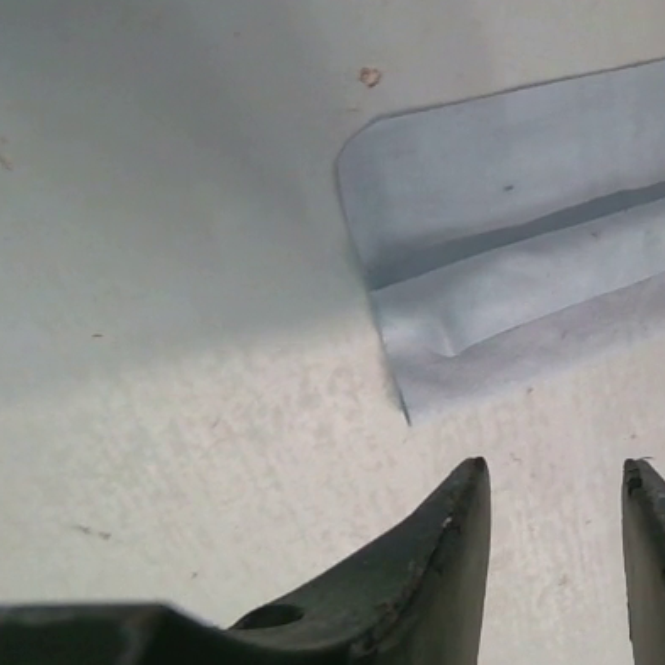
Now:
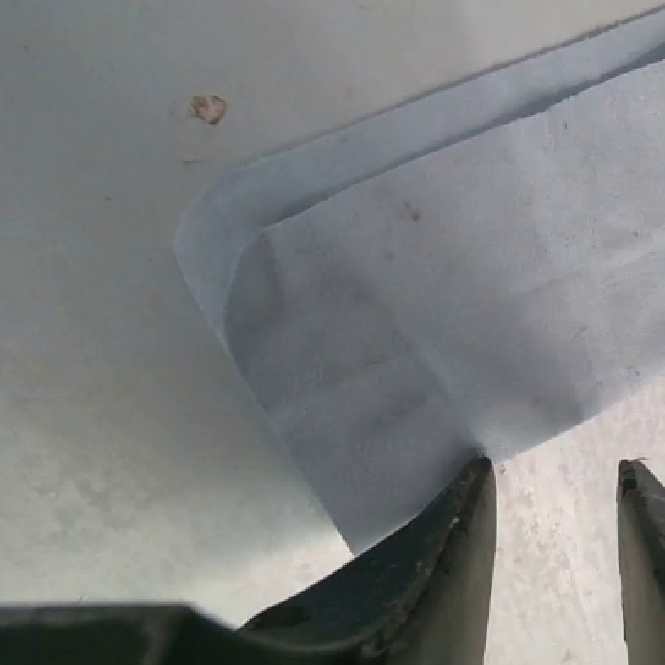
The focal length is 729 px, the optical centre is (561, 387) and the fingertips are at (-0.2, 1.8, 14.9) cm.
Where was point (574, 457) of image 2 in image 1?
[585, 391]
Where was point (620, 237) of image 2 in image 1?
[645, 239]
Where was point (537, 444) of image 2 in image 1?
[558, 370]
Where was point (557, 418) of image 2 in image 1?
[577, 352]
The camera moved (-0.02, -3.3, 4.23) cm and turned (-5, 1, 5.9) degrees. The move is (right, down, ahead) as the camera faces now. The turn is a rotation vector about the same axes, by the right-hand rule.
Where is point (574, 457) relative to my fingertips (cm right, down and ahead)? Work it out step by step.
Match in image 1: (585, 391)
Lens distortion: small
Without the rotation = (585, 391) rotated by (5, -1, -5.9) degrees = (569, 326)
Parallax in y = 326 - 457 = -131 px
Pixels from centre = 326 - 387 = -61 px
Depth = (focal length * move down - pixels from centre * move ahead) / parallax = (729 * (-3.3) - (-61) * 4.23) / (-131) = (-2405.7 - (-258.03)) / (-131) = -2147.67 / (-131) = 16.4 cm
Right of the camera = (x - centre x) * depth / focal length = (574 - 561) * 16.4 / 729 = 0.3 cm
Down from the camera = (y - centre y) * depth / focal length = (457 - 387) * 16.4 / 729 = 1.6 cm
From the fingertips = (right, down, depth) - fingertips = (0.3, 1.6, 16.4) - (-0.2, 1.8, 14.9) = (0.5, -0.2, 1.5) cm
Between the fingers? maybe
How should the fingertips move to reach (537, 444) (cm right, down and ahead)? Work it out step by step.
Match in image 1: (558, 370)
Lens distortion: small
Without the rotation = (558, 370) rotated by (5, -1, -5.9) degrees = (540, 307)
Parallax in y = 307 - 444 = -137 px
Pixels from centre = 307 - 387 = -80 px
Depth = (focal length * move down - pixels from centre * move ahead) / parallax = (729 * (-3.3) - (-80) * 4.23) / (-137) = (-2405.7 - (-338.4)) / (-137) = -2067.3 / (-137) = 15.1 cm
Right of the camera = (x - centre x) * depth / focal length = (537 - 561) * 15.1 / 729 = -0.5 cm
Down from the camera = (y - centre y) * depth / focal length = (444 - 387) * 15.1 / 729 = 1.2 cm
From the fingertips = (right, down, depth) - fingertips = (-0.5, 1.2, 15.1) - (-0.2, 1.8, 14.9) = (-0.3, -0.6, 0.2) cm
Between the fingers? maybe
